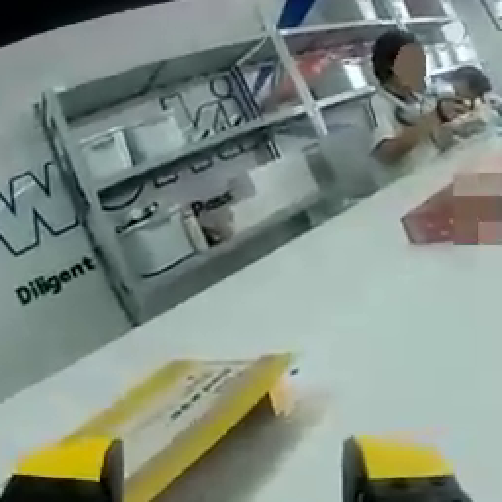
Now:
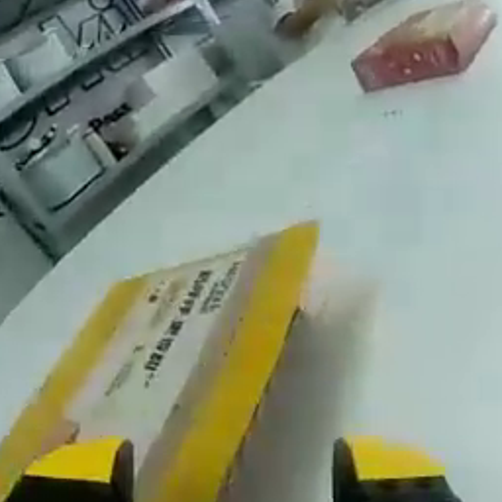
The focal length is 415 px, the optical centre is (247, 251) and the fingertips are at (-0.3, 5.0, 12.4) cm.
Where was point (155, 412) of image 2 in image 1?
[157, 444]
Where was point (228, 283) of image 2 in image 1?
[233, 380]
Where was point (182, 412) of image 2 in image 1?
[169, 451]
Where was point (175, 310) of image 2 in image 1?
[199, 388]
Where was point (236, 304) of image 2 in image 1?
[230, 395]
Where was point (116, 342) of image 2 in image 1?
[157, 401]
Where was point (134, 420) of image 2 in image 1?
[145, 446]
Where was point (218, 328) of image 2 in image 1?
[214, 406]
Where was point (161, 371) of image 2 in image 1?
[176, 421]
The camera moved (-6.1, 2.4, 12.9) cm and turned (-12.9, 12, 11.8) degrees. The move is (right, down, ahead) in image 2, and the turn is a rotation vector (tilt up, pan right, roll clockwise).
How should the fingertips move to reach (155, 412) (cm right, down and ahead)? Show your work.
In image 1: (157, 444)
Lens distortion: too large to triangulate
Depth ~ 17.5 cm
Right of the camera ~ -4.1 cm
Down from the camera ~ 7.3 cm
Offset = (right, down, depth) - fingertips = (-4.1, 7.3, 17.5) - (-0.3, 5.0, 12.4) = (-3.8, 2.3, 5.1) cm
If I closed now, would that point be between the fingertips? no
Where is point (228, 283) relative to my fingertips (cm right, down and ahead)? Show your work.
In image 1: (233, 380)
Lens distortion: small
Without the rotation = (233, 380) rotated by (12.9, -12, -11.8) degrees = (164, 294)
Disparity in x = 164 - 228 = -64 px
Pixels from centre = 164 - 247 = -83 px
Depth = (focal length * move right - pixels from centre * move ahead) / disparity = (415 * (-6.1) - (-83) * 12.9) / (-64) = (-2531.5 - (-1070.7)) / (-64) = -1460.8 / (-64) = 22.8 cm
Right of the camera = (x - centre x) * depth / focal length = (228 - 247) * 22.8 / 415 = -1.0 cm
Down from the camera = (y - centre y) * depth / focal length = (283 - 251) * 22.8 / 415 = 1.8 cm
Offset = (right, down, depth) - fingertips = (-1.0, 1.8, 22.8) - (-0.3, 5.0, 12.4) = (-0.7, -3.2, 10.4) cm
If I closed now, would that point be between the fingertips? no
